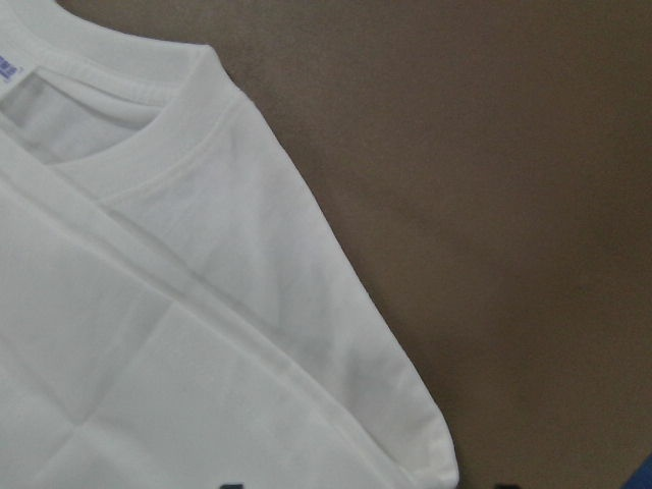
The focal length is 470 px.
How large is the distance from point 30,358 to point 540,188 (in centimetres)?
21.7

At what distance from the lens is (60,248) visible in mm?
200

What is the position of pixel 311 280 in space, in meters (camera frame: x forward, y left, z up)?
(0.183, 0.006, -0.015)

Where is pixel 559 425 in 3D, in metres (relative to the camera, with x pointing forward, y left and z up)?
(0.169, -0.084, -0.066)

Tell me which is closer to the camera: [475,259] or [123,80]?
[475,259]

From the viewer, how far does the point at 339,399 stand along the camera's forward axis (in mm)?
176

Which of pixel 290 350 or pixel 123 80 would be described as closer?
pixel 290 350

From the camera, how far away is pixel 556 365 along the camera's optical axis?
171 millimetres

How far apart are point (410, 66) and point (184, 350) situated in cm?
14.4

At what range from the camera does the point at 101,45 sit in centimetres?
20.5

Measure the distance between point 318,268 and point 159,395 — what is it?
3.21 inches

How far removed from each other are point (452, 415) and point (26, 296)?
0.18 meters

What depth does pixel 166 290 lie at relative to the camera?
7.53 inches

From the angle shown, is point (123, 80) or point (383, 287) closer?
point (383, 287)

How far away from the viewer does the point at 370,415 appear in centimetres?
17.4

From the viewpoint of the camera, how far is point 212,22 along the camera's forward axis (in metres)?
0.20

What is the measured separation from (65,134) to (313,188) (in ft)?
0.37

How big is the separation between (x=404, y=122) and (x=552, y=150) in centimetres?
5.6

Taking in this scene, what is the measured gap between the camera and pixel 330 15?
0.19 metres

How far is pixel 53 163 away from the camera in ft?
0.67

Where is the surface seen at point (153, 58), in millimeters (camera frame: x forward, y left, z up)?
(201, 74, 79)
